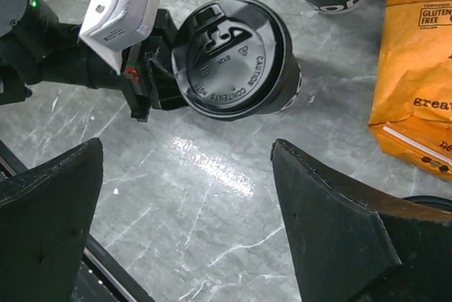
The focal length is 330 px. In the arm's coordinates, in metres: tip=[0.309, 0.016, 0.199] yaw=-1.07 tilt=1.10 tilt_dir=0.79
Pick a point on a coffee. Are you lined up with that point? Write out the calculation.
Coffee: at (234, 58)
Where the gripper would land if lowered vertically: (292, 151)
Offset right in the image ≈ 0.001 m
Offset up in the image ≈ 0.055 m
Image right, in the arm's axes = (cos(yaw), sin(yaw)) = (cos(-1.07), sin(-1.07)) = (0.480, -0.877)
Image up, in the arm's axes = (-sin(yaw), cos(yaw)) = (0.877, 0.480)
Move = offset right × image right + offset up × image up = 0.001 × (0.480, -0.877) + 0.055 × (0.877, 0.480) = (0.049, 0.026) m
Goal = tip + move = (0.309, 0.016) + (0.049, 0.026) = (0.358, 0.042) m
Distance to move = √(0.049² + 0.026²) = 0.055 m
Lined up (within 0.02 m)? 0.055 ≥ 0.02, so no
